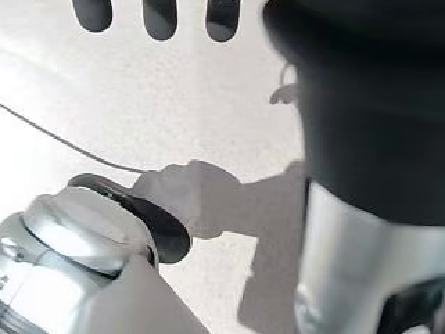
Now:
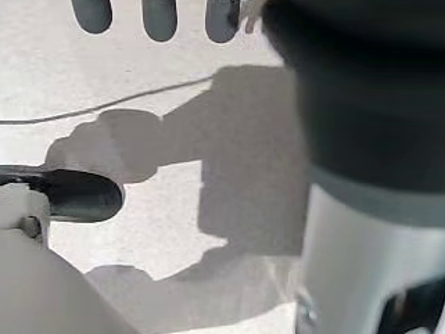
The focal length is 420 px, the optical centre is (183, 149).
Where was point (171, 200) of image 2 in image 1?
[226, 268]
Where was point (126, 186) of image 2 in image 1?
[194, 239]
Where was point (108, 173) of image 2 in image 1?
[182, 221]
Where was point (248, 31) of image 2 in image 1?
hidden
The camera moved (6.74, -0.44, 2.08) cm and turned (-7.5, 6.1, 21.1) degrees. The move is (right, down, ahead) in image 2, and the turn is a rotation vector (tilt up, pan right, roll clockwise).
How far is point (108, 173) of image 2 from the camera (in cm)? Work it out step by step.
Same point in image 1: (182, 221)
Lens distortion: small
With the camera's turn undone = (182, 221) rotated by (7.5, -6.1, -21.1) degrees = (154, 170)
Shift in x = 154 - 108 = 46 px
Pixels from centre = 154 - 183 = -29 px
Depth = (focal length * move right - pixels from centre * move ahead) / shift = (420 * 6.74 - (-29) * 2.08) / 46 = (2830.8 - (-60.32)) / 46 = 2891.12 / 46 = 62.9 cm
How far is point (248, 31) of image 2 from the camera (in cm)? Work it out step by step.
Same point in image 1: hidden, so can't triangulate
Depth by eye ~ 67.4 cm
